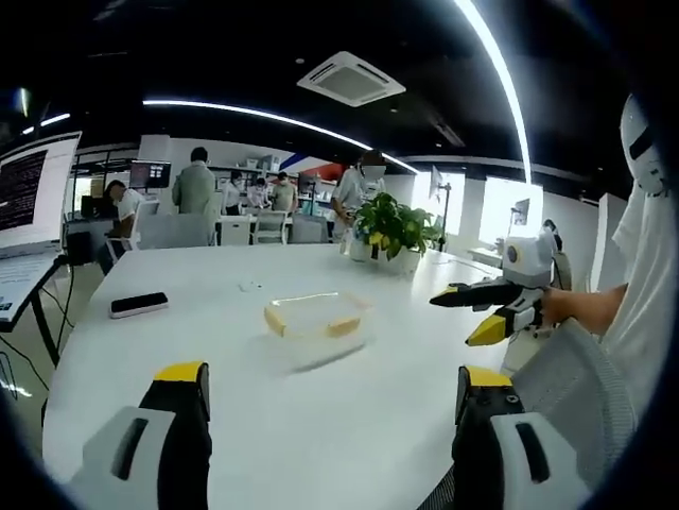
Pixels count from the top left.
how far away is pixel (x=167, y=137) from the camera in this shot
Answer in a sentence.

The estimated depth of pixel (x=167, y=137) from the camera is 3832 mm.

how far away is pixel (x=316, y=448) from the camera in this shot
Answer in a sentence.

The estimated depth of pixel (x=316, y=448) from the camera is 174 mm.

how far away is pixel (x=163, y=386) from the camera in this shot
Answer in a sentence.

The estimated depth of pixel (x=163, y=386) from the camera is 62 mm.

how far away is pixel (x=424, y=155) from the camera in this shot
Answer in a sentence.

The estimated depth of pixel (x=424, y=155) from the camera is 5321 mm.

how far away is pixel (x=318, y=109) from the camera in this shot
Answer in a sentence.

The estimated depth of pixel (x=318, y=109) from the camera is 3714 mm.

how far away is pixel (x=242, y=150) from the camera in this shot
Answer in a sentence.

The estimated depth of pixel (x=242, y=150) from the camera is 5376 mm.

